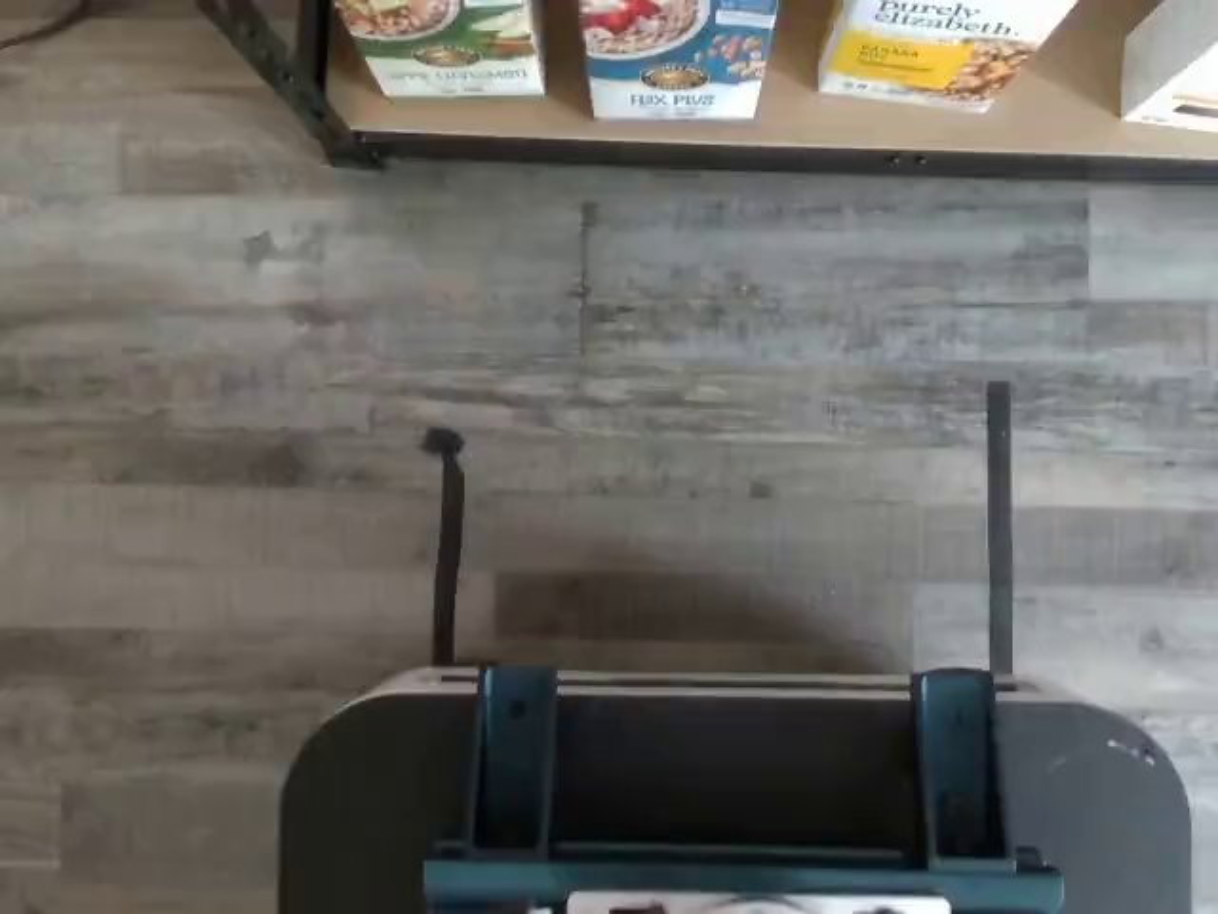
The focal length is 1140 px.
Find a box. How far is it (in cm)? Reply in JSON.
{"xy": [948, 56], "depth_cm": 79.7}
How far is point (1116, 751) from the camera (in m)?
0.636
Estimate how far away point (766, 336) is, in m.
0.968
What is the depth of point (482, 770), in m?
0.602
